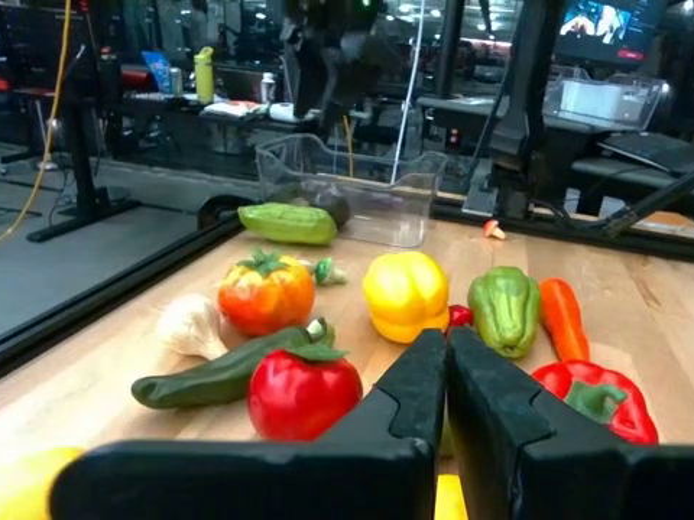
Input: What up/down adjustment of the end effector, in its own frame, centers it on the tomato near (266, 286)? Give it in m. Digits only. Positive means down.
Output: 0.095
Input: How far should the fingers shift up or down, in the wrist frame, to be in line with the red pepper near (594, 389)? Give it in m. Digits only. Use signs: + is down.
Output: 0.102
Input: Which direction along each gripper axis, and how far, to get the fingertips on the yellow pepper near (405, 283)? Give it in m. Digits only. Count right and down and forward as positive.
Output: [-0.011, 0.099, 0.281]
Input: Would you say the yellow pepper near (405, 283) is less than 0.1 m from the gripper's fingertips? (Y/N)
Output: N
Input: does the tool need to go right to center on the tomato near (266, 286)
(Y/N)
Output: N
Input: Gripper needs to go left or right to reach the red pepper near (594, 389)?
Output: right
